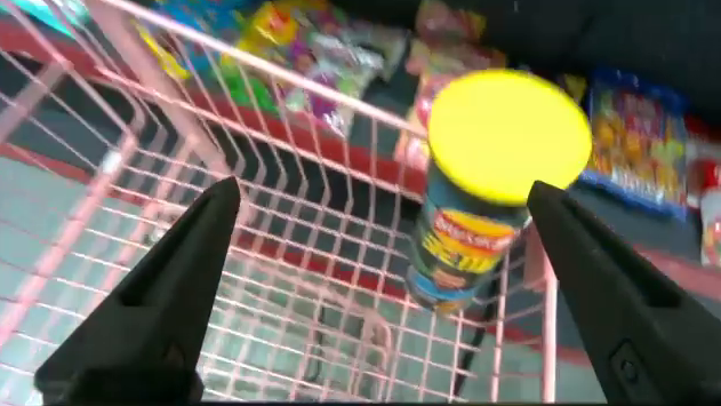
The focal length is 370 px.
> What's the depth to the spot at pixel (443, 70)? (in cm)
59.3 cm.
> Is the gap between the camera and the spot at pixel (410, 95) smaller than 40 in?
Yes.
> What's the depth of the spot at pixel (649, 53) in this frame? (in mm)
571 mm.
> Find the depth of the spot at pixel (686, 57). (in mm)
563 mm.
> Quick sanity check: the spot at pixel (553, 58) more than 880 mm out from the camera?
No.
